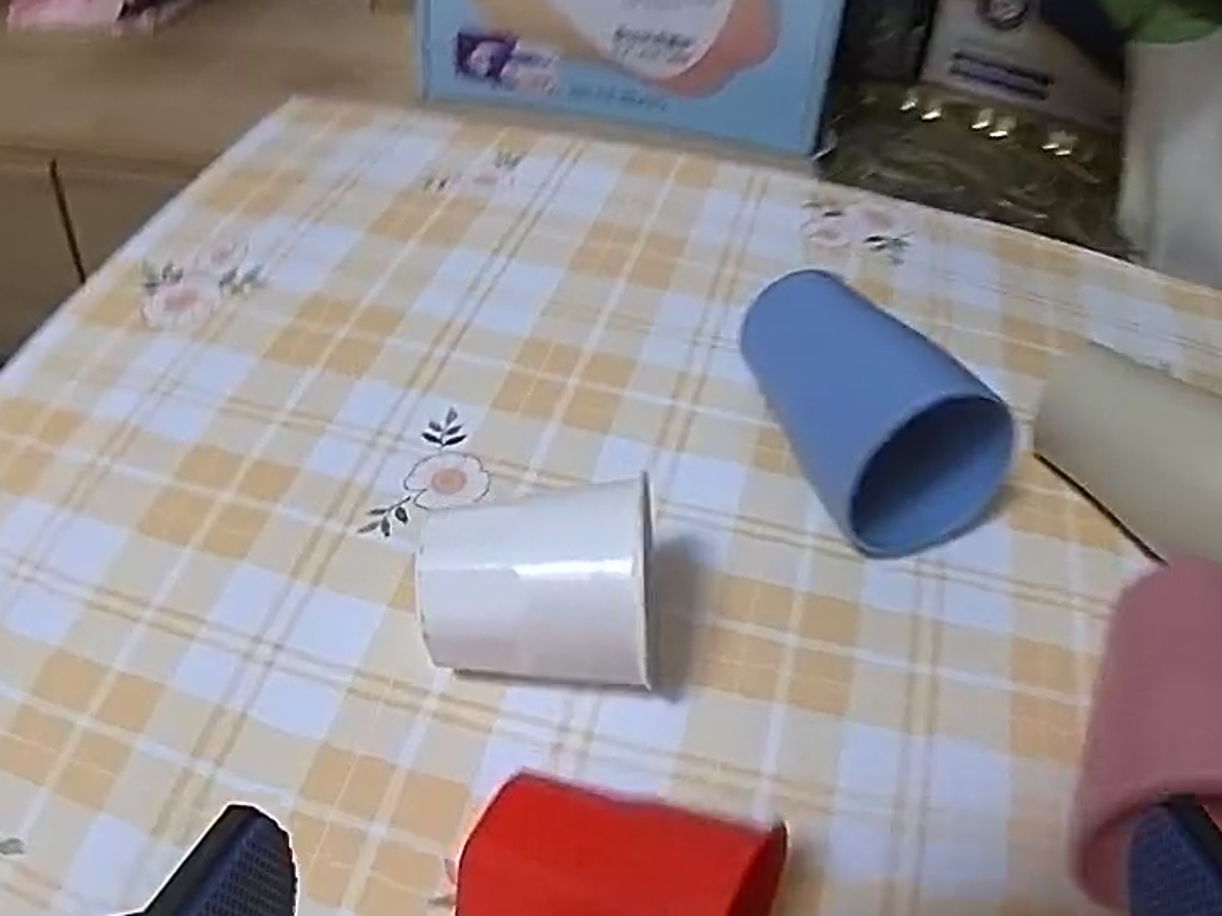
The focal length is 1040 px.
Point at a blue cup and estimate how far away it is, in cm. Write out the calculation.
Location: (921, 481)
Edges: (786, 274), (968, 529)
Size in the image = √((968 - 786)² + (529 - 274)²) = 313 px
Physical size ≈ 12.1 cm
Depth = focal length · physical size / size in the image = 1040 · 12.1 / 313 = 40.2 cm
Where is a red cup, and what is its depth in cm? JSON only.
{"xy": [641, 906], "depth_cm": 21.4}
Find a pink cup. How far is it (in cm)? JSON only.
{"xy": [1192, 716], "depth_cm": 26.1}
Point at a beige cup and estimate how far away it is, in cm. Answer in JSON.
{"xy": [1182, 466], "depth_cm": 35.5}
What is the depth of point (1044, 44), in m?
0.718
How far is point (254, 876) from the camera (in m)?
0.100
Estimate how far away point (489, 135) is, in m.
0.564
